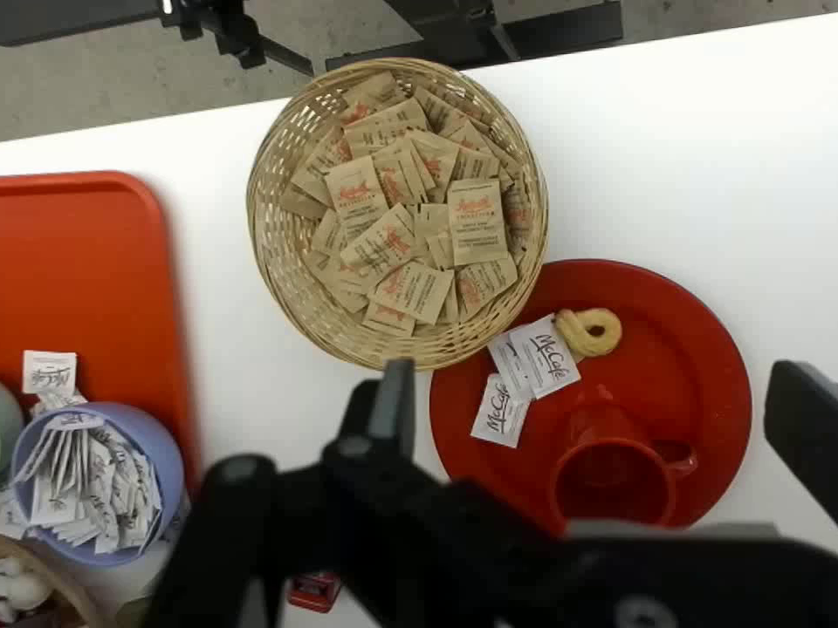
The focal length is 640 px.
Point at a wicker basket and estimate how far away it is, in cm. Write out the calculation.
Position in the image: (274, 262)
Edges: (247, 214), (547, 214)
Span in pixels = 547 - 247 = 300 px
Real span ~ 21.7 cm
Depth = focal length * real span / span in pixels = 640 * 21.7 / 300 = 46.3 cm
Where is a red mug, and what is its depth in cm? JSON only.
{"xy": [614, 481], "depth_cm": 54.9}
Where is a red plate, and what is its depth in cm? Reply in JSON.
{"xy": [693, 349], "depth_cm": 50.3}
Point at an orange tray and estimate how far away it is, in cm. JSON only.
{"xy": [39, 262], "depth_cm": 59.7}
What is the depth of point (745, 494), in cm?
55.0
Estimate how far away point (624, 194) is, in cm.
50.2
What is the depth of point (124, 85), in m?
1.498
